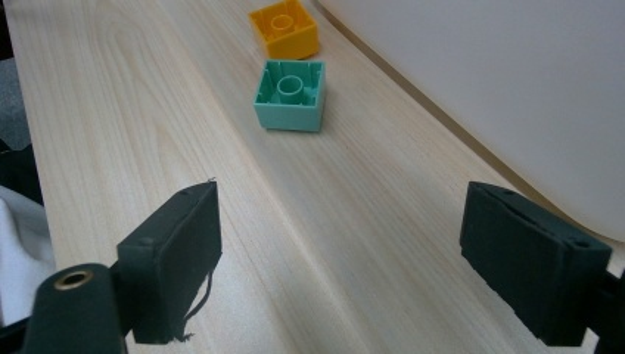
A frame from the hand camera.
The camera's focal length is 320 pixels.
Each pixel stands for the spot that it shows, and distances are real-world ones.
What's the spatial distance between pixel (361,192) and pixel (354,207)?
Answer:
0.8cm.
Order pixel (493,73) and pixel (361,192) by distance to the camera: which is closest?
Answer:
Pixel (493,73).
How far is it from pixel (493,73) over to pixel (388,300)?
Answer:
9.8cm.
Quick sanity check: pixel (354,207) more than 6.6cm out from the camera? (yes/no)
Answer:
Yes.
